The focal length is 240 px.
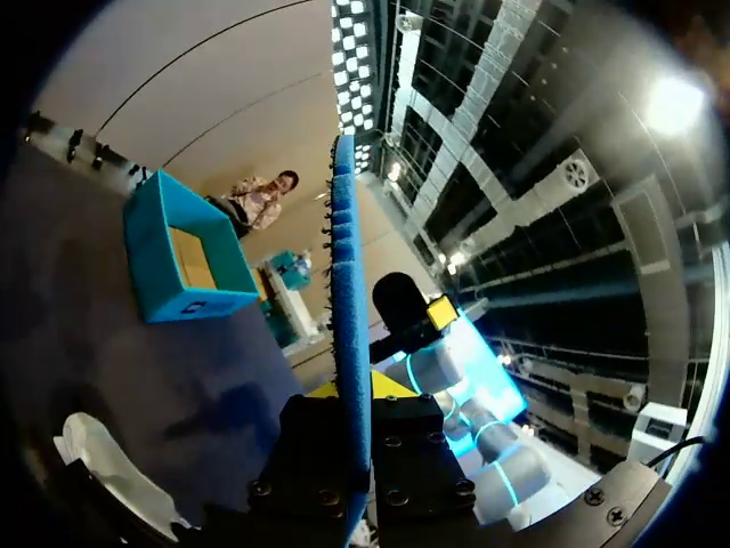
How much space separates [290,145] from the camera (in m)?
2.041

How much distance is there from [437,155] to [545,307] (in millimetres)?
4108

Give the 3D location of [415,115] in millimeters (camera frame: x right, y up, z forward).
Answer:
(1211, 3728, 4483)

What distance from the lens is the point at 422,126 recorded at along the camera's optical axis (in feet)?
14.823

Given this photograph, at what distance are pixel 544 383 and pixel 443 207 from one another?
5397 millimetres

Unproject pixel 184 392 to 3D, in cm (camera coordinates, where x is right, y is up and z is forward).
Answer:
(-34.8, -21.9, 33.7)

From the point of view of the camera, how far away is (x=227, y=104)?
126.5cm

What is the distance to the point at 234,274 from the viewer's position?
68.7 cm

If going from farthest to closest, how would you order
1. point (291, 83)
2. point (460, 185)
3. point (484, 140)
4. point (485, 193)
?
point (460, 185)
point (485, 193)
point (484, 140)
point (291, 83)

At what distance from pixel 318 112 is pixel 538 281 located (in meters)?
4.953

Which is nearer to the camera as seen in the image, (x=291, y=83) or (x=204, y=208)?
(x=204, y=208)

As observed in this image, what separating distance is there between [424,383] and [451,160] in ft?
17.000

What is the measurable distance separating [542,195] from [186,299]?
4419 millimetres

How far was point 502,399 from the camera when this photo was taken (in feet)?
4.297

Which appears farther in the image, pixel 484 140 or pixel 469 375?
pixel 484 140

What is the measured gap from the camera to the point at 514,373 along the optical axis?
217.58 inches

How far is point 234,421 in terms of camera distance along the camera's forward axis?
0.431 metres

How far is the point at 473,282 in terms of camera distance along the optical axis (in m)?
6.274

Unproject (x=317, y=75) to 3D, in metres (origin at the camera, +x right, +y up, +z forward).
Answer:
(-0.376, 1.710, 1.462)

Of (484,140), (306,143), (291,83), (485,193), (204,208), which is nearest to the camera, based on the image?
(204,208)

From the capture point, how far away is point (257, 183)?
5.983 feet

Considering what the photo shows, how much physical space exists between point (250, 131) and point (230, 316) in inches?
70.16
